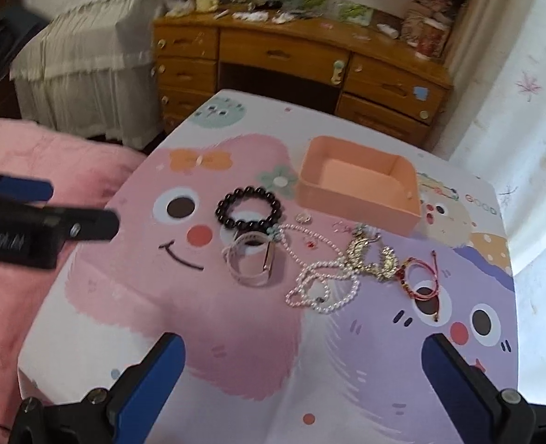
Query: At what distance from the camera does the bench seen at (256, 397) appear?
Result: approx. 24.5 centimeters
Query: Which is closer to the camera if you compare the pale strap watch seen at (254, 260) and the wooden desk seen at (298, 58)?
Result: the pale strap watch
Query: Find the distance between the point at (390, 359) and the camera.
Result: approx. 27.4 centimeters
